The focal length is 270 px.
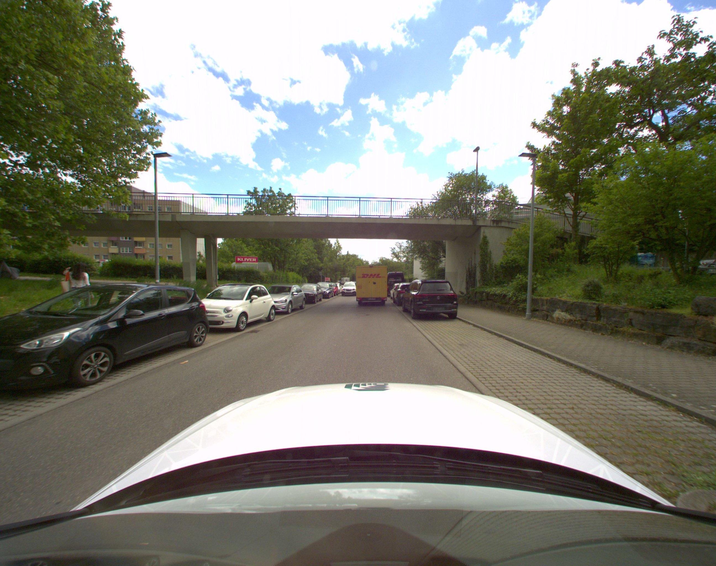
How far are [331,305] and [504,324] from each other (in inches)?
471

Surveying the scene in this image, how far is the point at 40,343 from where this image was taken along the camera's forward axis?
3686 millimetres

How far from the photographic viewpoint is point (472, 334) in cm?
758

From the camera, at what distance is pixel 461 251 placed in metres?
20.0

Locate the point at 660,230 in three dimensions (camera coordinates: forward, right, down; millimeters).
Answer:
(7538, 8366, -1421)

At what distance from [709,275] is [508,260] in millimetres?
8250

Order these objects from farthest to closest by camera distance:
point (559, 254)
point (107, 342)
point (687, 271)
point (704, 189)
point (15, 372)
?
1. point (559, 254)
2. point (687, 271)
3. point (704, 189)
4. point (107, 342)
5. point (15, 372)

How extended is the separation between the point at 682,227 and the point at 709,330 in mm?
3484

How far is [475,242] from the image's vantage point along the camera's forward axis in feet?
59.2

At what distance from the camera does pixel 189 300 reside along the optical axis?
6.80m

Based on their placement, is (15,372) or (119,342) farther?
(119,342)

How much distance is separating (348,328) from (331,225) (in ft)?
30.6

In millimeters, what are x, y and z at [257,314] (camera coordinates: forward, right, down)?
(9631, -3785, 1187)

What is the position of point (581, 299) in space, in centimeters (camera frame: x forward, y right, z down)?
(825, 672, 56)

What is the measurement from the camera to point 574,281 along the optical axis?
10.6m

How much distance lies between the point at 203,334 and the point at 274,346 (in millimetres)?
1776

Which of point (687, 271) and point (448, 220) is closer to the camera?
point (687, 271)

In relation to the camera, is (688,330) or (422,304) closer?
(688,330)

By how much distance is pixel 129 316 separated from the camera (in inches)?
180

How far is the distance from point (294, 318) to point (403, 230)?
31.1ft

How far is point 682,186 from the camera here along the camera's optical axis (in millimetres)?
6954

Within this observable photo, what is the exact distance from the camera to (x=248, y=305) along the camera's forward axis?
8992 millimetres

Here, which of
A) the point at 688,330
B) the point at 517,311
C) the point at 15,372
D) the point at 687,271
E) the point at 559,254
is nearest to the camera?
the point at 15,372
